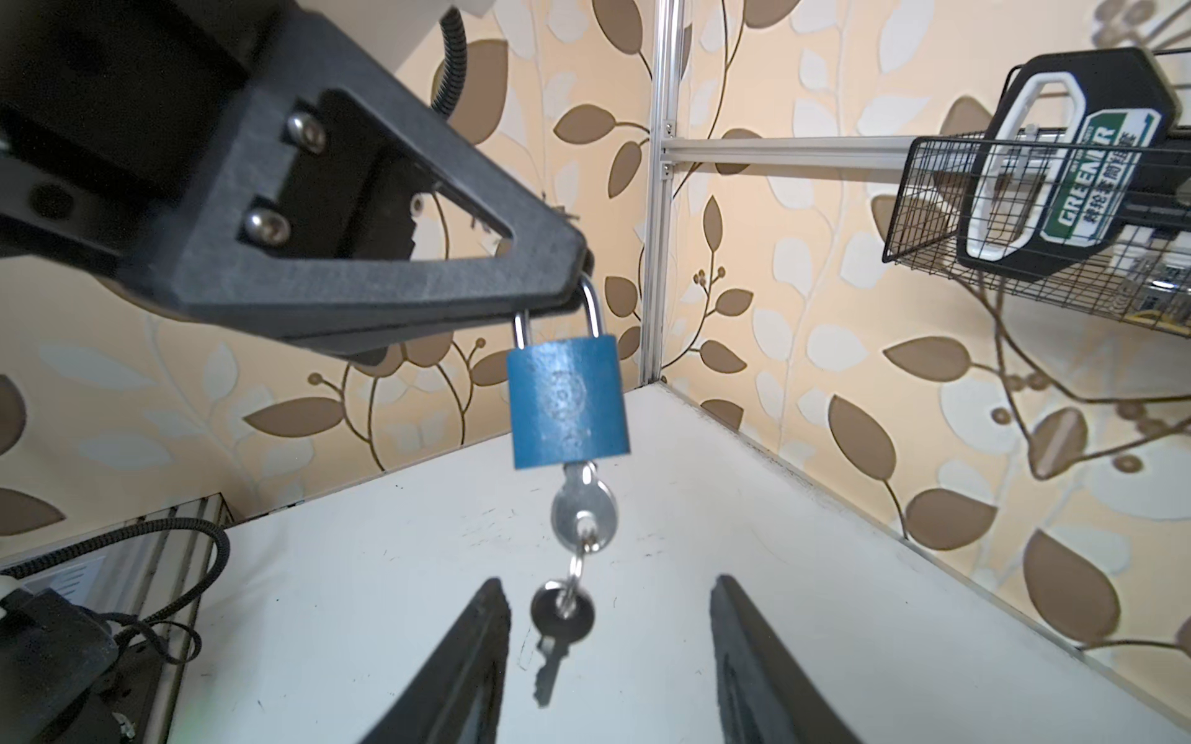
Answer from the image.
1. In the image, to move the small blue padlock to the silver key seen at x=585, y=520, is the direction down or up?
down
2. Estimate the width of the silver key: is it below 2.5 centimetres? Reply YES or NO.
YES
